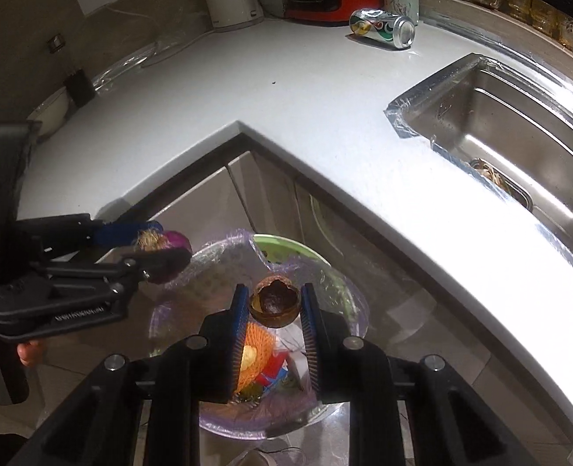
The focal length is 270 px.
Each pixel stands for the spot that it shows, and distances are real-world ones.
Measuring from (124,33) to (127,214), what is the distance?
23.83 inches

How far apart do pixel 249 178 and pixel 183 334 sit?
240 millimetres

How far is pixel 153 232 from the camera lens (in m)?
0.190

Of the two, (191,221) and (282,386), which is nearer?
(191,221)

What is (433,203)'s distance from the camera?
17.8cm

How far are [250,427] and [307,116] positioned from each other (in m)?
0.341

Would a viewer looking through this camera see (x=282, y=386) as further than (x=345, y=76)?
Yes

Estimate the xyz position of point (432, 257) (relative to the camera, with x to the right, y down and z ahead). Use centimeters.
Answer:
(9.5, 1.6, 15.7)

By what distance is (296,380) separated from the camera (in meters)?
0.399

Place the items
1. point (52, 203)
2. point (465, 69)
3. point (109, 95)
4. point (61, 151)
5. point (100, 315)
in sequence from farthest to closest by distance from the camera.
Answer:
point (109, 95) → point (61, 151) → point (465, 69) → point (52, 203) → point (100, 315)

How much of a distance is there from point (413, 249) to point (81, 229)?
0.776ft

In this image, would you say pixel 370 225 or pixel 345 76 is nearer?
pixel 370 225

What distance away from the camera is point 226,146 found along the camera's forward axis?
0.291 m

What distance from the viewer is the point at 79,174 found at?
0.286 meters

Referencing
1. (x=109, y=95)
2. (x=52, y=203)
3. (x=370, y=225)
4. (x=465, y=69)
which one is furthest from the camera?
(x=109, y=95)

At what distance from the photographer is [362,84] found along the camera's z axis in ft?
0.923

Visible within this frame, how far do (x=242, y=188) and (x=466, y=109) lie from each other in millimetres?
469

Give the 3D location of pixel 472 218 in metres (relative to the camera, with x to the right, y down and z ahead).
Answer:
(0.139, -0.010, 0.166)

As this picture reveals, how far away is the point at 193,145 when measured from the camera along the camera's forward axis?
0.853 ft

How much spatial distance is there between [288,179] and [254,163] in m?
0.071

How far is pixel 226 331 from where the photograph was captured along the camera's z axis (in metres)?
0.086

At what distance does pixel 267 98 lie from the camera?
28.9 cm

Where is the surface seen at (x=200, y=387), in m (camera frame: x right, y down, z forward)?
(-0.024, 0.045, 0.066)
